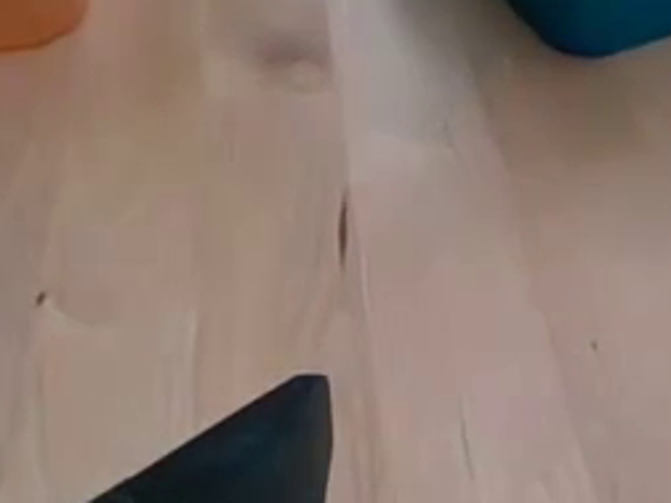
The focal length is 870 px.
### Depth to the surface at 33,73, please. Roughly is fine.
approx. 13 inches

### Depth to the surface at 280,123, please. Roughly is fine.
approx. 12 inches

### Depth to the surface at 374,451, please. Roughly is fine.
approx. 8 inches

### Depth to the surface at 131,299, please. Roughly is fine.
approx. 10 inches

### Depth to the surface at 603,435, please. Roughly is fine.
approx. 8 inches

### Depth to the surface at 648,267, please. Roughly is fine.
approx. 9 inches

